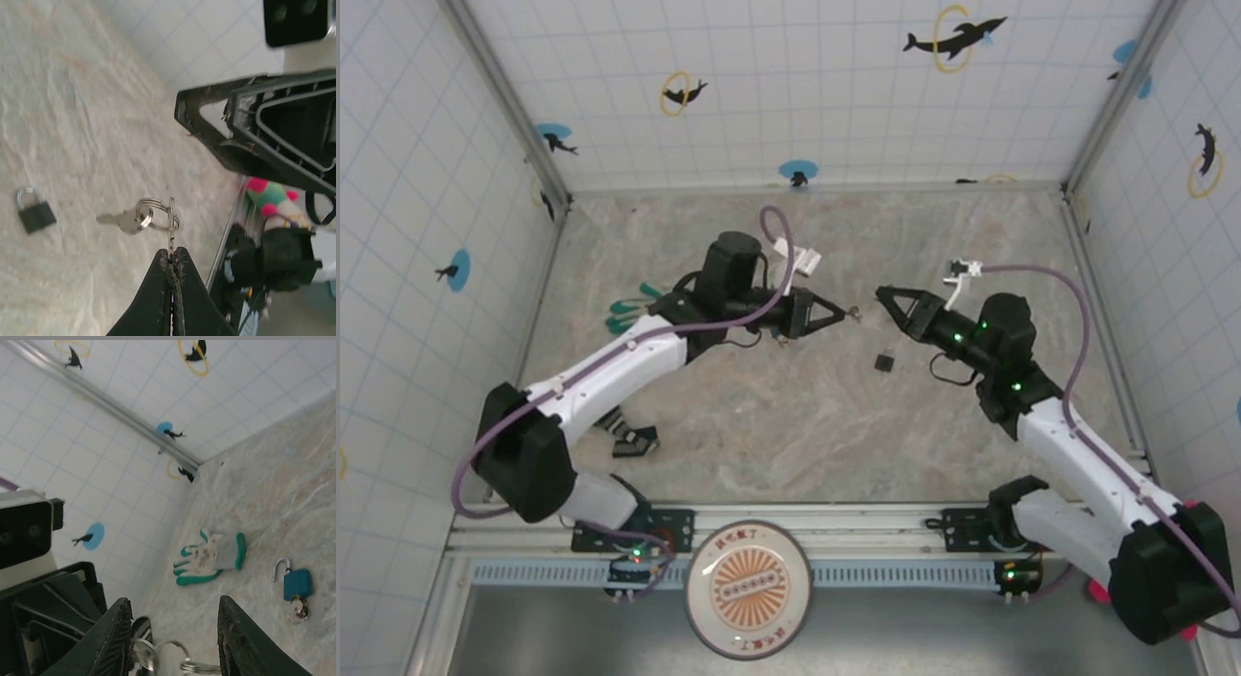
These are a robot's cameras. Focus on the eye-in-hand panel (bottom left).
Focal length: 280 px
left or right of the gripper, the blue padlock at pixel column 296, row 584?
Right.
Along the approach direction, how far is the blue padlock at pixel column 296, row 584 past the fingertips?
8.2 in.
